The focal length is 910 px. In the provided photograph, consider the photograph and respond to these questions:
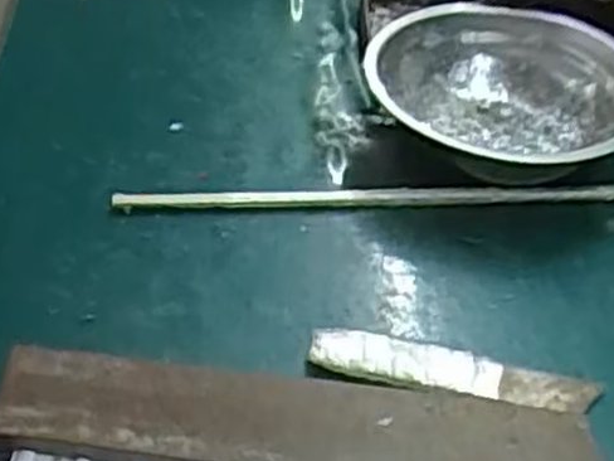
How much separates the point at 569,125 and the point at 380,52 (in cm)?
10.0

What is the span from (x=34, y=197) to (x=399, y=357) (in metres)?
0.187

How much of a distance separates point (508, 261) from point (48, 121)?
0.239m

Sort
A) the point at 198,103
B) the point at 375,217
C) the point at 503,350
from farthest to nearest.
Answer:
the point at 198,103 → the point at 375,217 → the point at 503,350

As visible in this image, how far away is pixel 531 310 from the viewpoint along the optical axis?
391 millimetres

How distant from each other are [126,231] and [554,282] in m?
0.185

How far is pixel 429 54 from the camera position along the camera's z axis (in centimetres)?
47.8

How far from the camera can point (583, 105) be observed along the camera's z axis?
466 millimetres

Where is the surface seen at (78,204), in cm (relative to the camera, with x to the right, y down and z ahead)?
(-10.7, -1.2, 41.5)

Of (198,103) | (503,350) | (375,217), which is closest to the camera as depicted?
(503,350)

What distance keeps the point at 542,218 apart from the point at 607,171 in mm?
41

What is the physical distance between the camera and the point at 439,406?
318 mm

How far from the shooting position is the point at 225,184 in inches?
16.49

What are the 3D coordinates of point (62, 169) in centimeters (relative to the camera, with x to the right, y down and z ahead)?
(-11.9, -3.0, 43.0)

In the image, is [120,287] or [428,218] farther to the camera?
[428,218]

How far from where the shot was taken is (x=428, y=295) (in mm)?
387

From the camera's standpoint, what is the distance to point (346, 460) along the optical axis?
0.301 meters

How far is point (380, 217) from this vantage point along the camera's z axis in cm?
41.8

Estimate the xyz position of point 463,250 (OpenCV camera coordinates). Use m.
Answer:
(0.067, 0.008, 0.410)

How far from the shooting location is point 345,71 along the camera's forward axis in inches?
19.73

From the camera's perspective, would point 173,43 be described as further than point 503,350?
Yes

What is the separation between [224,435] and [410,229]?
14.9 cm

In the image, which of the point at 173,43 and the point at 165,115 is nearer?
the point at 165,115
